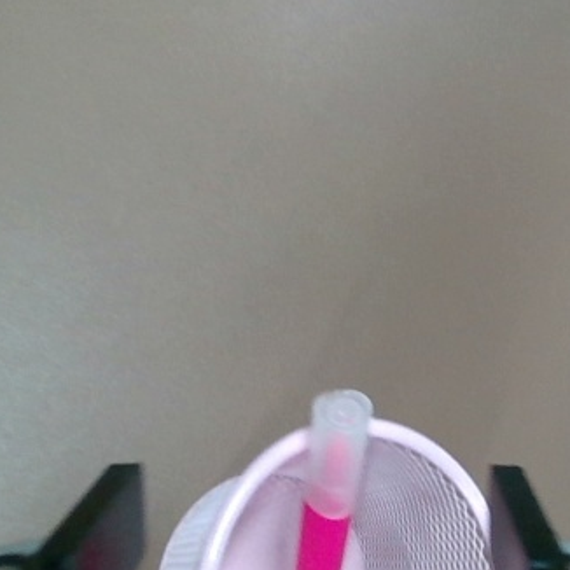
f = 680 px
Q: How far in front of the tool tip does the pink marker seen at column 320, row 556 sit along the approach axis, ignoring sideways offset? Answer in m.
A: 0.030
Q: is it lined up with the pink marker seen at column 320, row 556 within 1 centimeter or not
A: no
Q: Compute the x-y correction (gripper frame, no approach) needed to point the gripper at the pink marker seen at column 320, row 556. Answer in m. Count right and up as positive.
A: -0.001, -0.035
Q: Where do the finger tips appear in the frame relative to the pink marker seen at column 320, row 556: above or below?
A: above
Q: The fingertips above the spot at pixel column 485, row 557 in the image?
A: yes
